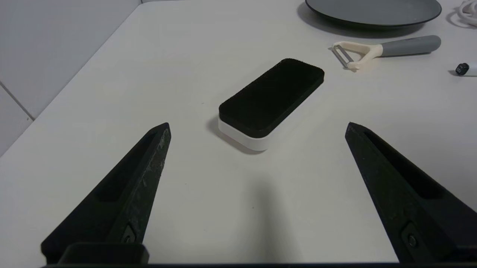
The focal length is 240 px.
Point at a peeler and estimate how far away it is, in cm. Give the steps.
Location: (425, 44)
Edges: (336, 56), (436, 49)
Span in pixels = √((436 - 336)² + (56 - 49)²) = 100 px
Actual span ≈ 13.6 cm
Distance from the camera = focal length × actual span / span in pixels = 240 × 13.6 / 100 = 32.6 cm
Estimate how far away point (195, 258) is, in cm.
16.5
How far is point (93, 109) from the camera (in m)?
0.282
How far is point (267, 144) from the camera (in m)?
0.216
